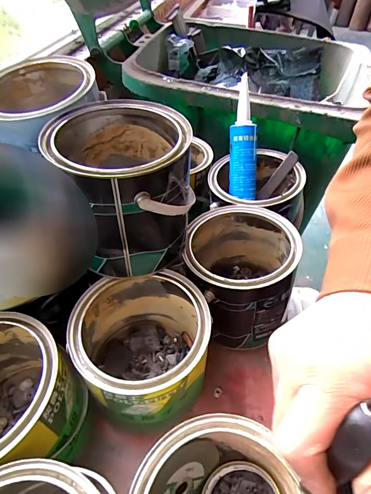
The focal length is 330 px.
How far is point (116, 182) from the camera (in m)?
0.33
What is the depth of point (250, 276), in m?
0.42
